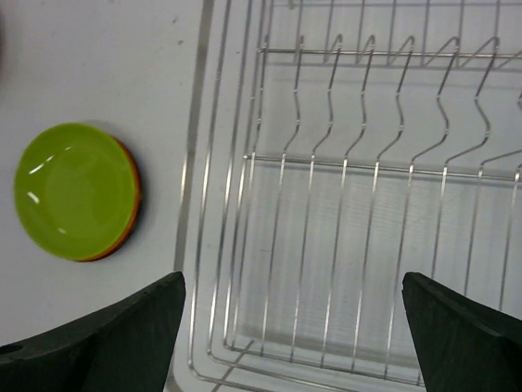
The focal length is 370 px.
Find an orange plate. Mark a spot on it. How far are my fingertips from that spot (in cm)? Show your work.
Where the fingertips would meet: at (291, 282), depth ≈ 14.9 cm
Orange plate: at (133, 199), depth ≈ 39.1 cm
Ahead = object depth − fingertip depth = 39.1 − 14.9 = 24.2 cm
Right of the fingertips ≈ -17.4 cm
Down from the fingertips ≈ -5.1 cm
Straight-line distance = √(ahead² + right² + down²) = √(24.2² + (-17.4)² + (-5.1)²) = 30.2 cm
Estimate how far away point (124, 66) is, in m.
0.421
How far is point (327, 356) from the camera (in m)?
0.366
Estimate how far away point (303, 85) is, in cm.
37.7
